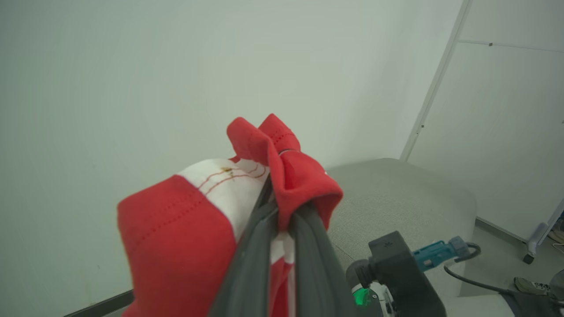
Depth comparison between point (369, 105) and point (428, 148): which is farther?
Point (428, 148) is further.

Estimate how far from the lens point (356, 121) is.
About 993 mm from the camera.

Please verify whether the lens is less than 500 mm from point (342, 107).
No

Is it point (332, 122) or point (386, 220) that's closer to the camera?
Going with point (386, 220).

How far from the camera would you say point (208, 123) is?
I'd estimate 517 mm.

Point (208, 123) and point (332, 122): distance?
Around 526 mm, point to point.

